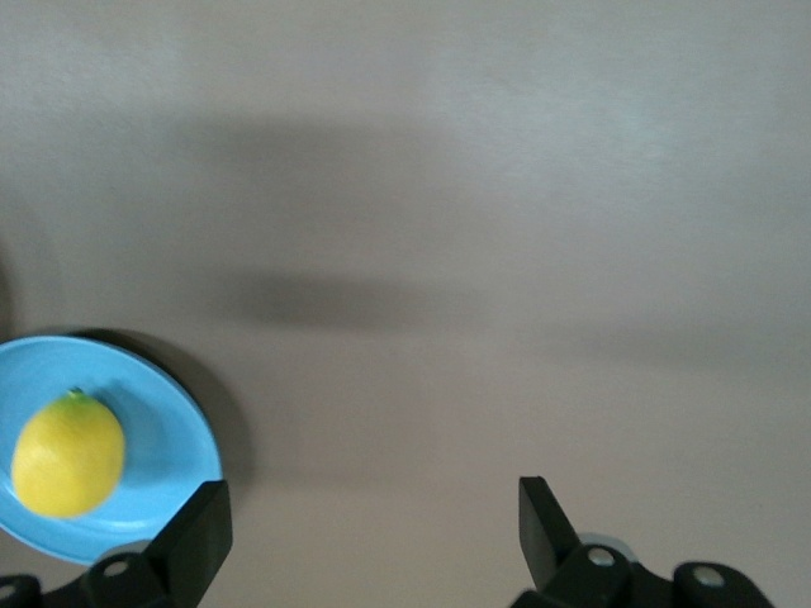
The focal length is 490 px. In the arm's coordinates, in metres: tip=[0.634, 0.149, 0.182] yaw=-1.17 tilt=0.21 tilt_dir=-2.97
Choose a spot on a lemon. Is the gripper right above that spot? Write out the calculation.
Lemon: pixel (69, 454)
Where the gripper would land: (402, 307)
Error right in the picture ≈ -0.216 m
Error up in the picture ≈ -0.082 m
Picture right, in the arm's axes = (cos(yaw), sin(yaw)) = (cos(-1.17), sin(-1.17)) = (0.390, -0.921)
Picture up, in the arm's axes = (-sin(yaw), cos(yaw)) = (0.921, 0.390)
Move = error right · picture right + error up · picture up = -0.216 · (0.390, -0.921) + (-0.082) · (0.921, 0.390) = (-0.160, 0.167) m
Goal = tip + move = (0.634, 0.149) + (-0.160, 0.167) = (0.474, 0.316) m
Distance to move = √((-0.160)² + 0.167²) = 0.231 m
Lined up (within 0.02 m)? 0.231 ≥ 0.02, so no
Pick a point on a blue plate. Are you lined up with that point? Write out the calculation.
Blue plate: pixel (172, 426)
Where the gripper would land: (402, 307)
Error right in the picture ≈ -0.172 m
Error up in the picture ≈ -0.090 m
Picture right, in the arm's axes = (cos(yaw), sin(yaw)) = (cos(-1.17), sin(-1.17)) = (0.390, -0.921)
Picture up, in the arm's axes = (-sin(yaw), cos(yaw)) = (0.921, 0.390)
Move = error right · picture right + error up · picture up = -0.172 · (0.390, -0.921) + (-0.090) · (0.921, 0.390) = (-0.150, 0.123) m
Goal = tip + move = (0.634, 0.149) + (-0.150, 0.123) = (0.484, 0.272) m
Distance to move = √((-0.150)² + 0.123²) = 0.194 m
Lined up (within 0.02 m)? 0.194 ≥ 0.02, so no
